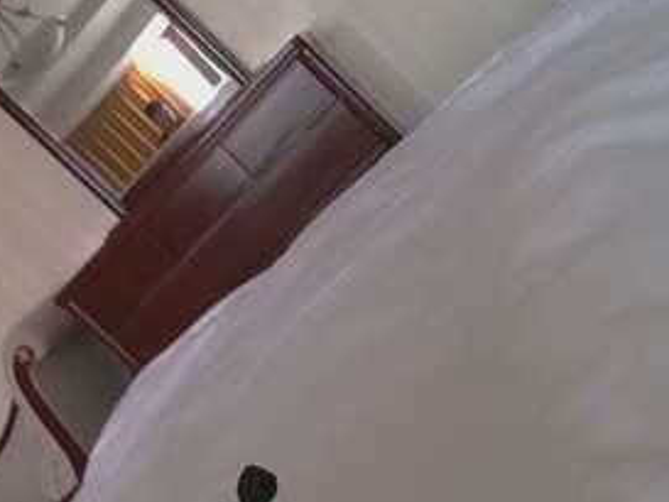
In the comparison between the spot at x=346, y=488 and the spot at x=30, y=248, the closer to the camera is the spot at x=346, y=488.
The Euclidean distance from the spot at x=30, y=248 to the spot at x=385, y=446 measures 127in.
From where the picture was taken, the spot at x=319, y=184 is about 117in away.
